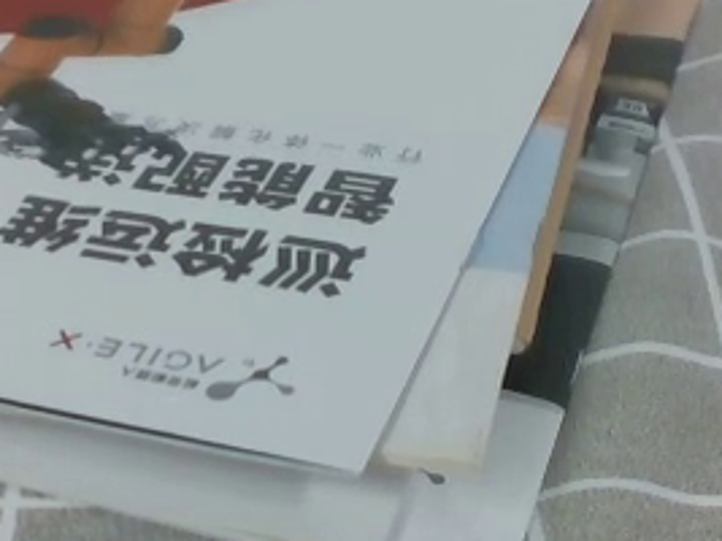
- Which is closer: the spot at <471, 353>, the spot at <125, 79>?
- Should be the spot at <471, 353>.
- Distance between the spot at <447, 77> and the spot at <60, 104> please
- Somewhere around 9.3cm.
- What is the depth value of the spot at <60, 104>?
- Somewhere near 39.2cm.
- Range to the spot at <447, 77>?
- Around 39.9cm.
- Find the distance between the spot at <401, 90> and the camera.
- Somewhere near 39.3cm.
